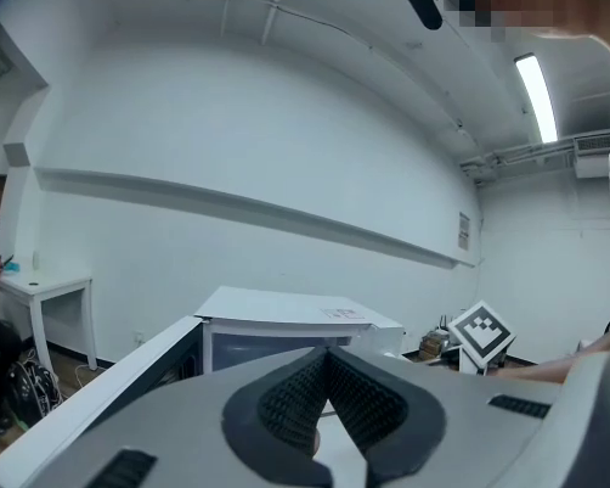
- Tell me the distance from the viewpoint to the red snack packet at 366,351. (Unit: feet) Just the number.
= Can't see any red snack packet.
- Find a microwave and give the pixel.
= 289,309
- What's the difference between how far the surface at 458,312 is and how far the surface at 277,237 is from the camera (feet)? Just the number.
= 3.2
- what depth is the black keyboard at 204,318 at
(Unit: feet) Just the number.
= No black keyboard in view.
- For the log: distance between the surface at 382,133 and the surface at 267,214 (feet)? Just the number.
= 4.8
